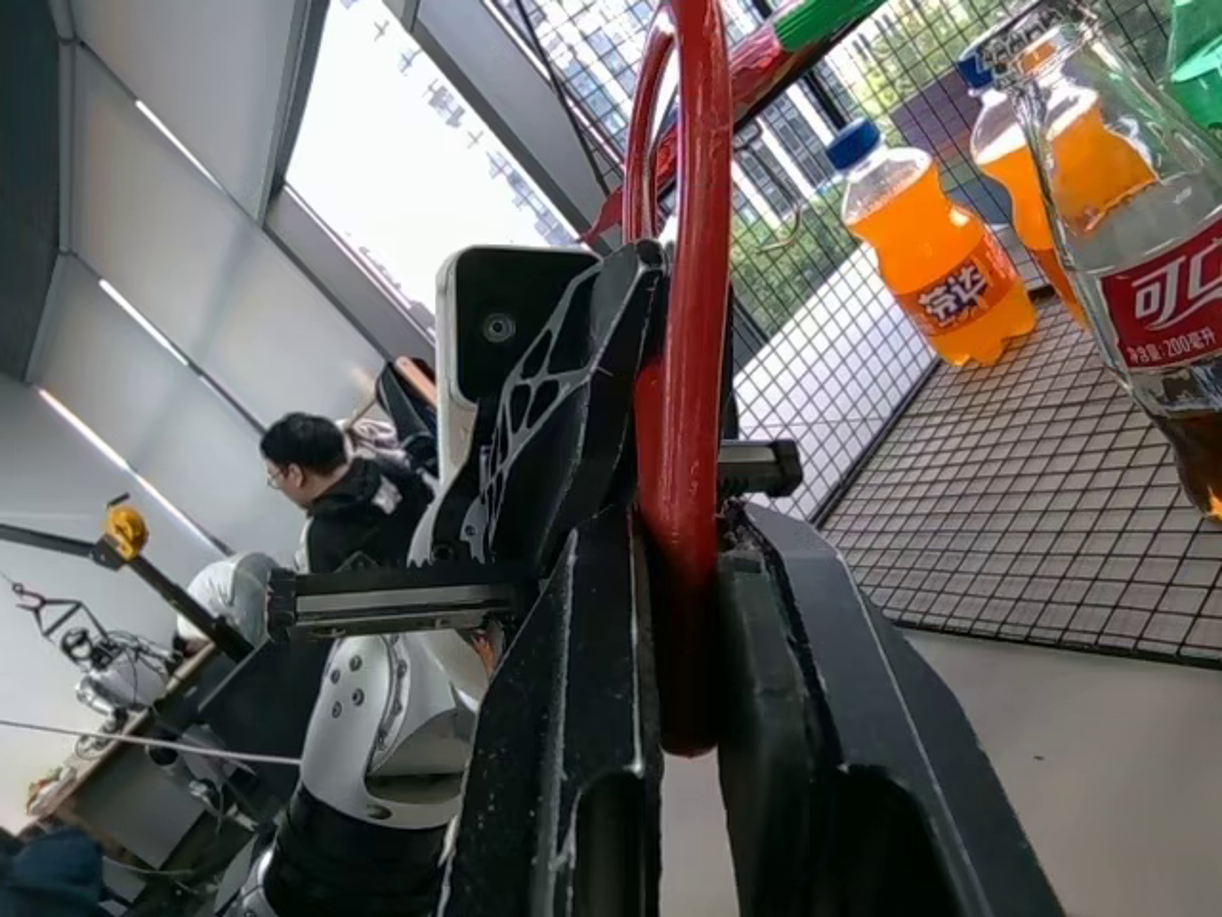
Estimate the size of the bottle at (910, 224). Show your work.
Real span ≈ 15.0 cm
Edge pixels: (840, 135), (1004, 343)
Span in the image = sqrt((1004 - 840)^2 + (343 - 135)^2) = 265 px
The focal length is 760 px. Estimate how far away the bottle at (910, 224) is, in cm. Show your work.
Distance from the camera = focal length * real span / span in the image = 760 * 15.0 / 265 = 43.0 cm
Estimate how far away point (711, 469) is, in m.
0.082
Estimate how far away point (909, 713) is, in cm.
6.1
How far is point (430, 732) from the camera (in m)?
0.239
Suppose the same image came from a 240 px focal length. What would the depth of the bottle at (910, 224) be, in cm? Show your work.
Distance from the camera = focal length * real span / span in the image = 240 * 15.0 / 265 = 13.6 cm
